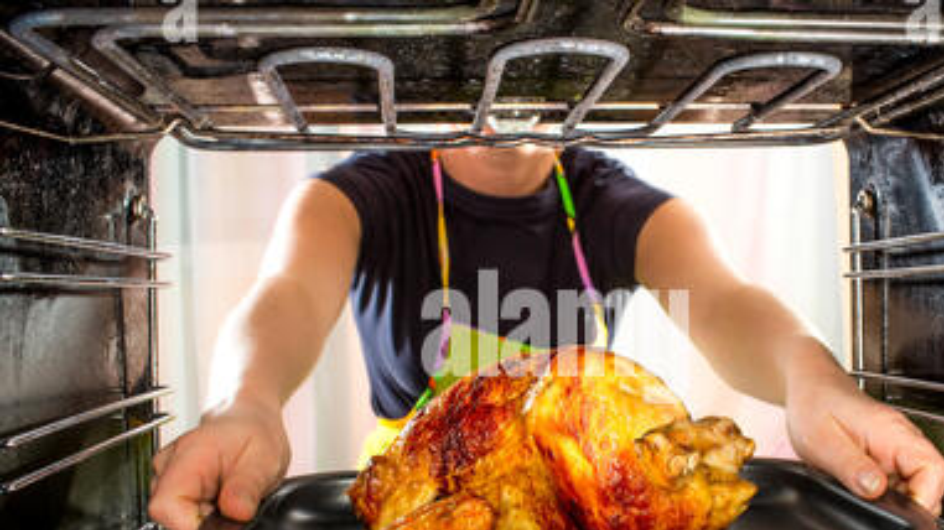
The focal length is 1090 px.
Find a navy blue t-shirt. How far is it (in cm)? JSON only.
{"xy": [479, 256], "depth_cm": 107.8}
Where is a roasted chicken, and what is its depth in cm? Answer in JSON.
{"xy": [551, 466], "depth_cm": 63.1}
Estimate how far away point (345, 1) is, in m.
0.533
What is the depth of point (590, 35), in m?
0.563
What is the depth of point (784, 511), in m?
0.726
